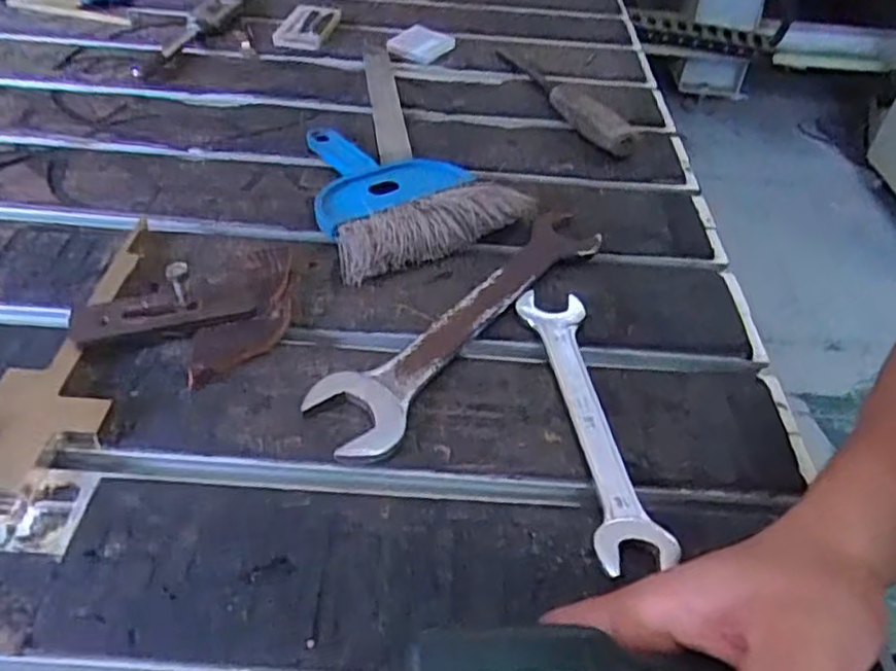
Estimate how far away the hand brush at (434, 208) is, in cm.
52.5
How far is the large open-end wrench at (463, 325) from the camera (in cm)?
43.0
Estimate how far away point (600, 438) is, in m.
0.372
